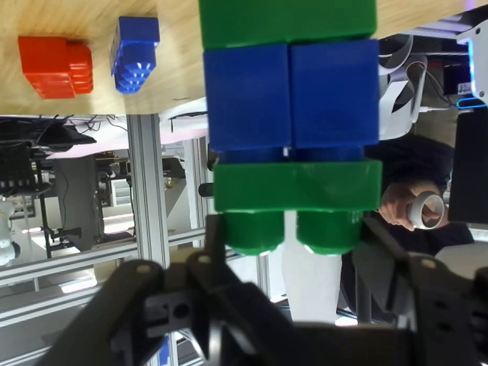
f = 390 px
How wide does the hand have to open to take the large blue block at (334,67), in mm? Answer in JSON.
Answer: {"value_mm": 30}
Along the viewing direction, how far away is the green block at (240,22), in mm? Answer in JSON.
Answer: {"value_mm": 139}
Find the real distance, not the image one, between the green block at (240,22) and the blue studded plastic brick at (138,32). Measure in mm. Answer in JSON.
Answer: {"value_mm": 190}
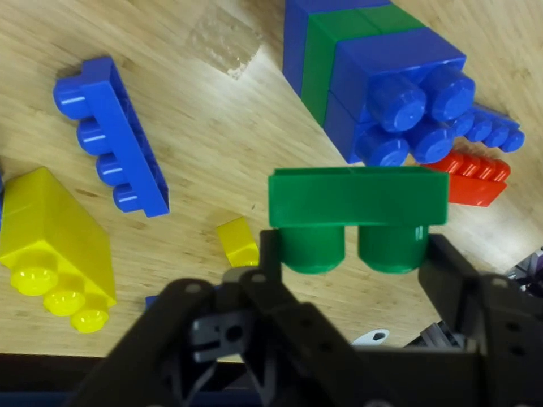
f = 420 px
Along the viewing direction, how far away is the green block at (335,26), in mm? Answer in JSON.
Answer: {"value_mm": 247}
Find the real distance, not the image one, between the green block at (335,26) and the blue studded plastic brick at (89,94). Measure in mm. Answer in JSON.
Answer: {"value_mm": 154}
